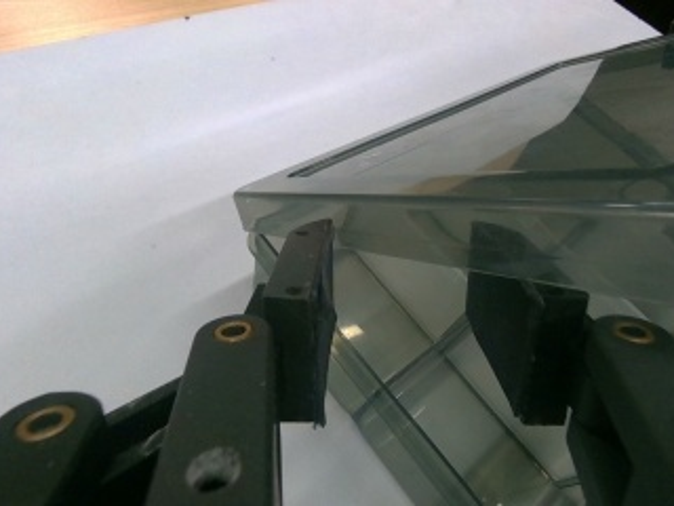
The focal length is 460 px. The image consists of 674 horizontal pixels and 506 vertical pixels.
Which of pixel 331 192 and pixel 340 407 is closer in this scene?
pixel 331 192

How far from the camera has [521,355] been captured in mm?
79

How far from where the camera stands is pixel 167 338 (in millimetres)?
165

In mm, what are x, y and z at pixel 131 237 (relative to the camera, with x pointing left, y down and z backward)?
(81, -6, -185)

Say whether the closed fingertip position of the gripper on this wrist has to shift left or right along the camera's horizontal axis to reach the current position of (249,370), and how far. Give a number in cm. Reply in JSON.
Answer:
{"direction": "left", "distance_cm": 2.7}

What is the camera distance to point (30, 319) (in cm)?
15.9

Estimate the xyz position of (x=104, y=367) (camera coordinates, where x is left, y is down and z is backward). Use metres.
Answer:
(0.077, 0.038, -0.155)

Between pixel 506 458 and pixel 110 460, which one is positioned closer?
pixel 110 460

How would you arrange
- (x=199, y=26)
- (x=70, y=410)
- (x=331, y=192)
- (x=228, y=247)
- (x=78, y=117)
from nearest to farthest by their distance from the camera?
1. (x=70, y=410)
2. (x=331, y=192)
3. (x=228, y=247)
4. (x=78, y=117)
5. (x=199, y=26)

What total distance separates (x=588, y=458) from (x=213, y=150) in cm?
19.7

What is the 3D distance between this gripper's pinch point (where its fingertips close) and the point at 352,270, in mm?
85

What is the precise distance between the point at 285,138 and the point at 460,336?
0.129 m

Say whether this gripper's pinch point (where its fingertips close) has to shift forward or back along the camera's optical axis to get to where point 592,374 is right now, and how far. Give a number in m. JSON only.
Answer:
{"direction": "back", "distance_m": 0.043}

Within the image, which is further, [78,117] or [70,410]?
[78,117]

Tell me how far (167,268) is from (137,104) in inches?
3.77

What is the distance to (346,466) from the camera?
0.152 m

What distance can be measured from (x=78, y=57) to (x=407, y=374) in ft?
0.730

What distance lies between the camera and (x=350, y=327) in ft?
0.595

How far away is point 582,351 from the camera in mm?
73

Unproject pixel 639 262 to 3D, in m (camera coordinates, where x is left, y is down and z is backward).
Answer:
(-0.040, 0.001, -0.059)

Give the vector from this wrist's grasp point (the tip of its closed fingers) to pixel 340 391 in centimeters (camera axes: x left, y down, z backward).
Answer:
(1.3, 4.7, -5.3)

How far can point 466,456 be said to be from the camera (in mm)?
162

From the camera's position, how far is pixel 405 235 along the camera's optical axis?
0.092 m

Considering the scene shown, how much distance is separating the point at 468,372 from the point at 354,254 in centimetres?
6.7

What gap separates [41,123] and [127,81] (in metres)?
0.047

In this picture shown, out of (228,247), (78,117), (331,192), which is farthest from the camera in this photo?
(78,117)

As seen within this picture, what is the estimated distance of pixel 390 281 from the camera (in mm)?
192
